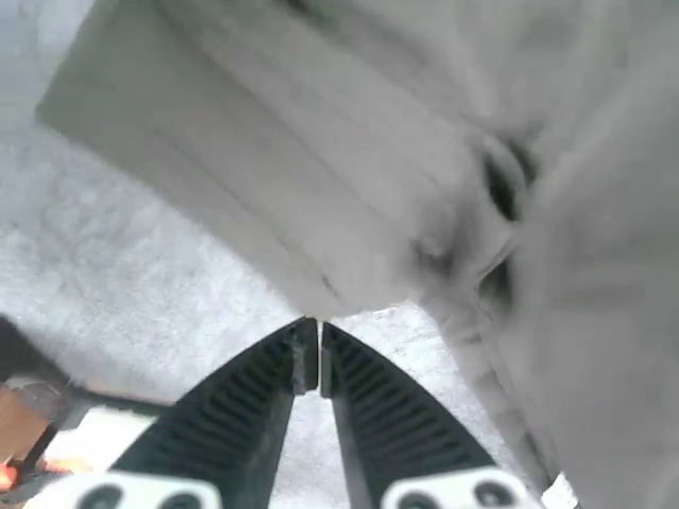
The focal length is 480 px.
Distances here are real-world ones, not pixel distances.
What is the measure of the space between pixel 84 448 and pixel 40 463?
0.03 meters

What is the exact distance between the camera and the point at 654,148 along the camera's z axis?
0.450ft

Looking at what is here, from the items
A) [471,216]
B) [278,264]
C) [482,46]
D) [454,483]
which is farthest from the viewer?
[278,264]

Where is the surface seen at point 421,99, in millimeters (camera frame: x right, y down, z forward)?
(20, -44, 136)

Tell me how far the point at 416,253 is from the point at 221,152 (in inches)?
2.91

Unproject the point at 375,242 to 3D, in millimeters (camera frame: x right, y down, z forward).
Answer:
(9, -4, 167)

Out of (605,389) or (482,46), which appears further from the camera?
(605,389)

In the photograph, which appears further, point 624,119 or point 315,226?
point 315,226

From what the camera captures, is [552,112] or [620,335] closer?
[552,112]

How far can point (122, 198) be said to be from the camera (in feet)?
0.55

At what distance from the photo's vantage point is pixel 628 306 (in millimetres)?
170

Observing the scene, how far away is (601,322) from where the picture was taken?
0.18 meters

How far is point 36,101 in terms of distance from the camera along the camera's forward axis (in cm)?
15.0

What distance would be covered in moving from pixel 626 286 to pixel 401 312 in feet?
0.26

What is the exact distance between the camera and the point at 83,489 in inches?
2.80

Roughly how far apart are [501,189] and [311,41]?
72mm

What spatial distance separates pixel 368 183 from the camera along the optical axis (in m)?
0.15

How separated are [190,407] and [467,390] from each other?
14.4cm

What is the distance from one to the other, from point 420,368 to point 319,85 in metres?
0.12

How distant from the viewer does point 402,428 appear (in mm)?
91

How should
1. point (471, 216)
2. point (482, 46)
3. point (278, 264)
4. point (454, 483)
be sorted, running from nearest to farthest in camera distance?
point (454, 483) < point (482, 46) < point (471, 216) < point (278, 264)

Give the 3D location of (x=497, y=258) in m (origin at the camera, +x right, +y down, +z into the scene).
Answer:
(0.051, 0.001, 0.165)

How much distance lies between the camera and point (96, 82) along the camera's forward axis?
0.14 m
